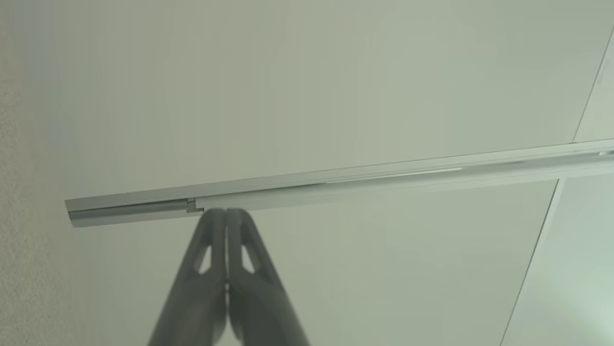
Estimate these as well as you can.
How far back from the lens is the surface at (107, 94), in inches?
24.6 inches
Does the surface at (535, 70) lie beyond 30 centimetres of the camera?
yes
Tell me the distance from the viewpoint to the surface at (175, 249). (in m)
0.797 metres
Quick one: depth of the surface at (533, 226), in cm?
100.5 centimetres
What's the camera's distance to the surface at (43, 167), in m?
0.321 metres
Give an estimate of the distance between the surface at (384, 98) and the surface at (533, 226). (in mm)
513 millimetres
